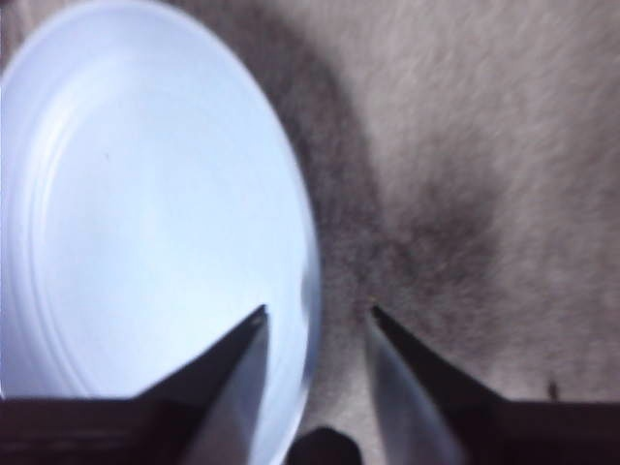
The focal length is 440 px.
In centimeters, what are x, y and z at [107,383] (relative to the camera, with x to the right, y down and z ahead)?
(-9.5, 6.9, 19.8)

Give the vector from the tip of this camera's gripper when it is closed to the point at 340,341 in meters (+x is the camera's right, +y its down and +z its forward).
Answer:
(0.007, 0.008, 0.024)

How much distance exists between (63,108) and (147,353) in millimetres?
119

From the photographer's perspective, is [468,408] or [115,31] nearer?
[468,408]

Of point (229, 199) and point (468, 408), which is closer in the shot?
point (468, 408)

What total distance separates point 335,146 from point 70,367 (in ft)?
0.55

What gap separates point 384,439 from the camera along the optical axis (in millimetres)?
111

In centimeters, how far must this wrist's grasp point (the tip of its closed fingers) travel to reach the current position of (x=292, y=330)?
2.9

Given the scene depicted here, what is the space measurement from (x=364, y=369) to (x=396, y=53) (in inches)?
3.93

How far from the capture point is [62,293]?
0.21 m

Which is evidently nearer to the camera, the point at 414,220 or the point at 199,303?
the point at 414,220

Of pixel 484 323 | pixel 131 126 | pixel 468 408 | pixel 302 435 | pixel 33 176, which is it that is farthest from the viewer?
pixel 33 176

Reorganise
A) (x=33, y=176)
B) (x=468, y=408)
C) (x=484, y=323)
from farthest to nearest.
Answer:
1. (x=33, y=176)
2. (x=484, y=323)
3. (x=468, y=408)

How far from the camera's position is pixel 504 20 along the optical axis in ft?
0.38

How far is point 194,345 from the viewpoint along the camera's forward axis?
17.4 centimetres

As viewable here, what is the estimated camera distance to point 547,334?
116 mm

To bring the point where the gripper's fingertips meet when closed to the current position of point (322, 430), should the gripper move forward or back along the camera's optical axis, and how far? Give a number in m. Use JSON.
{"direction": "forward", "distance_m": 0.029}

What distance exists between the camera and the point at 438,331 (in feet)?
0.43

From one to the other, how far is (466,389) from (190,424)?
0.166 ft

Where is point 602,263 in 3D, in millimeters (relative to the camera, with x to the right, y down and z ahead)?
(70, 8, 109)

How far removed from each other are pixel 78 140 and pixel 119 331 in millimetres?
90

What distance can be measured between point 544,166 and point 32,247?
231mm

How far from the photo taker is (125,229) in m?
0.19

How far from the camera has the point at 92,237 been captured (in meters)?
0.20

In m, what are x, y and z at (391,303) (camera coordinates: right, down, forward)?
(0.023, 0.023, 0.137)

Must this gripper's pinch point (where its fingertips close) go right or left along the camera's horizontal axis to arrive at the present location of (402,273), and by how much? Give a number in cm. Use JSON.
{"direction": "right", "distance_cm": 2.5}

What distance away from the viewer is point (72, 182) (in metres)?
0.21
